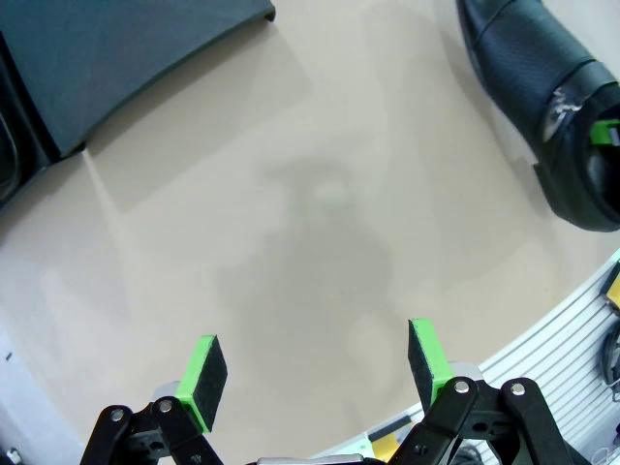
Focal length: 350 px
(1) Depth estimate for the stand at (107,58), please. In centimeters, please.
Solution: about 22.4 cm
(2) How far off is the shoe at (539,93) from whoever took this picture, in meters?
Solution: about 0.218 m
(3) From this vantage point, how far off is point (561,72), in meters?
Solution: about 0.197 m
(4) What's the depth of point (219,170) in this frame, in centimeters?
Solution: about 30.6 cm
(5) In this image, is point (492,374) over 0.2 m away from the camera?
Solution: yes
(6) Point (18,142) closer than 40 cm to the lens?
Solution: yes
